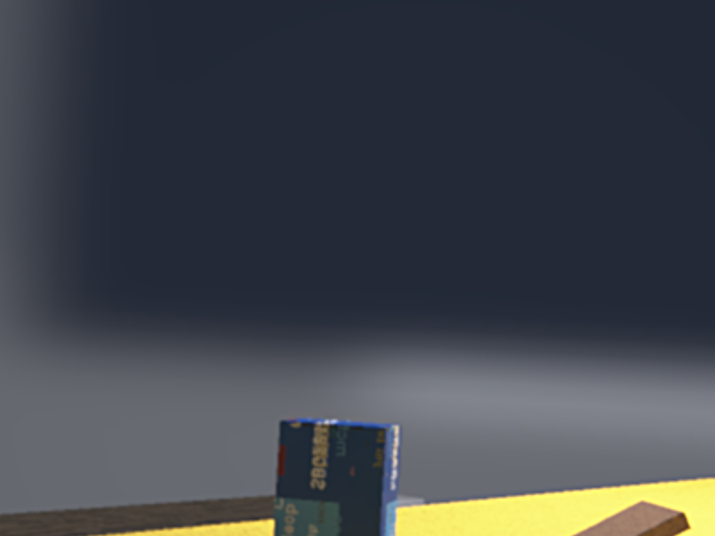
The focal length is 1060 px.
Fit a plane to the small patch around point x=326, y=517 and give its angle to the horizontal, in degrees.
90°
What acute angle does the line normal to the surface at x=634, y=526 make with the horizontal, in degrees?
64°
